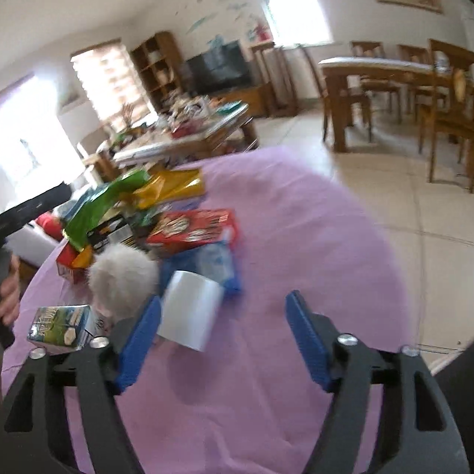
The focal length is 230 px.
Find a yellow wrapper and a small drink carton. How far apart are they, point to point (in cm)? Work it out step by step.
Yellow wrapper: pixel (173, 186), depth ~ 35.6 cm
Small drink carton: pixel (62, 327), depth ~ 19.0 cm
Gap in the image plane ~ 20.4 cm
Depth gap = 35.6 - 19.0 = 16.6 cm
Total distance = sqrt(gap in the image plane**2 + depth gap**2) = sqrt(20.4**2 + 16.6**2) = 26.3 cm
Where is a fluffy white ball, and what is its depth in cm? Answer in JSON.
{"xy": [123, 279], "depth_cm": 21.1}
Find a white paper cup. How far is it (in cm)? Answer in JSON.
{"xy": [192, 310], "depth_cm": 15.4}
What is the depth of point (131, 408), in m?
0.136
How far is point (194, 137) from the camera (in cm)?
169.2
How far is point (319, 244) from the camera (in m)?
0.192
